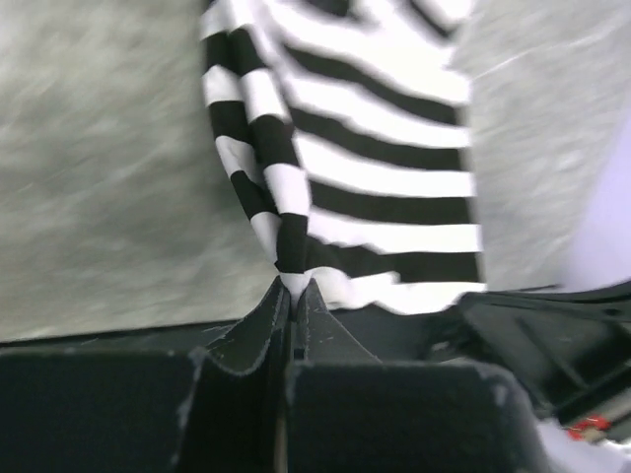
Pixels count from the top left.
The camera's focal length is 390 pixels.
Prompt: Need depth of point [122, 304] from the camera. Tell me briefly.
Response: Point [122, 304] is at a depth of 22.4 cm.

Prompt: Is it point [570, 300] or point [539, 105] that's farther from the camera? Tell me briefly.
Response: Between point [539, 105] and point [570, 300], the one that lies farther from the camera is point [539, 105].

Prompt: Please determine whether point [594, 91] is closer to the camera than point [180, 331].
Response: No

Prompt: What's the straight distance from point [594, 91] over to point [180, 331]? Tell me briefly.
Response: The distance separating point [594, 91] and point [180, 331] is roughly 56.7 cm.

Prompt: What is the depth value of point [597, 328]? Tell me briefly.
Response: Looking through the camera, point [597, 328] is about 21.2 cm away.

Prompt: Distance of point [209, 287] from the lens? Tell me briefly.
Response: Relative to the camera, point [209, 287] sits at a depth of 25.4 cm.

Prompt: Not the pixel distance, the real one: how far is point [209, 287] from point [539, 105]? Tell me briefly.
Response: Point [209, 287] and point [539, 105] are 40.4 cm apart.

